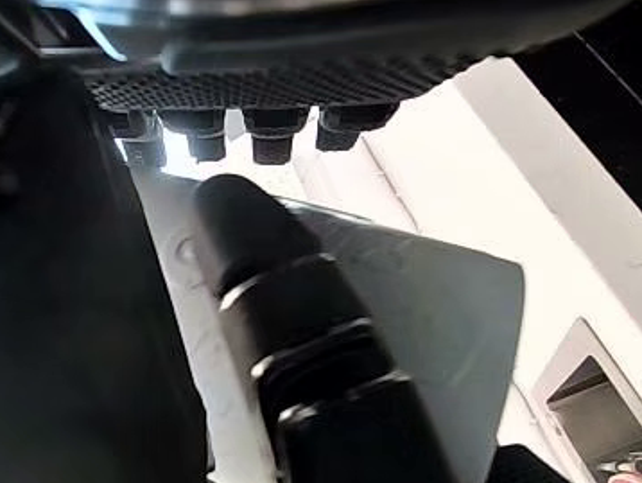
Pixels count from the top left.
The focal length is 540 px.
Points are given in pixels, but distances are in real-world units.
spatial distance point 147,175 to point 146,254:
59 millimeters.
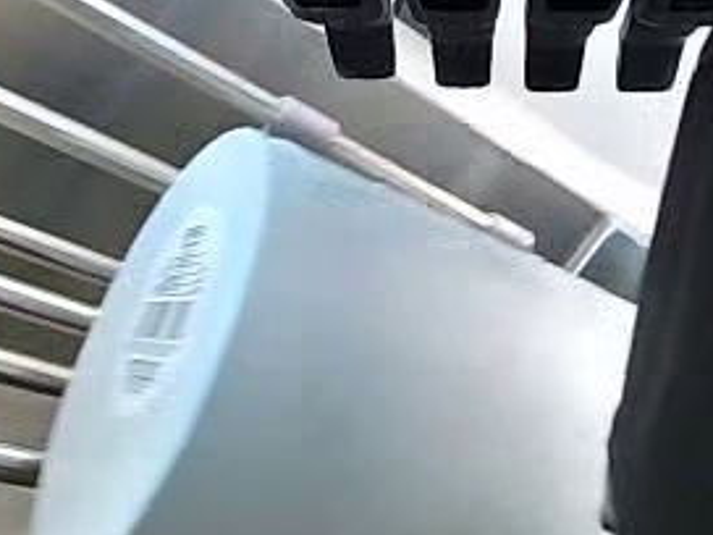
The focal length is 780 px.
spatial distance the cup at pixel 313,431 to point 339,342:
12 millimeters.
